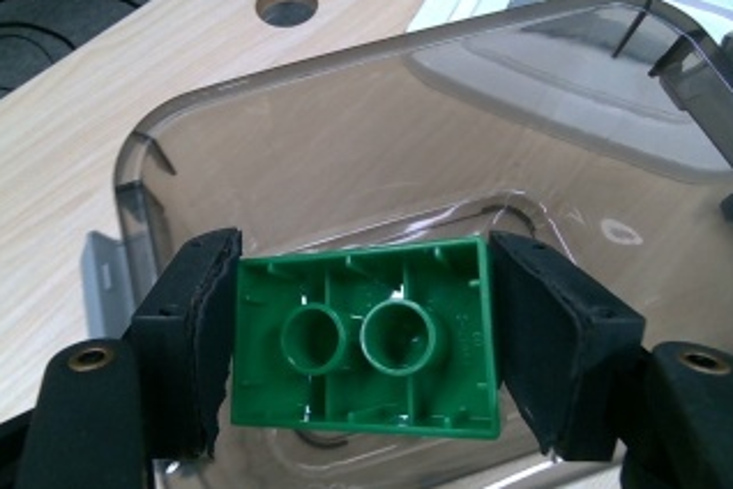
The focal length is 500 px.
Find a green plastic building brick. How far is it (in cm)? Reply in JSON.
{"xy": [365, 317], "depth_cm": 9.3}
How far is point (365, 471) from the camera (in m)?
0.253
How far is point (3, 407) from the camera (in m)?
0.272
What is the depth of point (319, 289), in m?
0.096
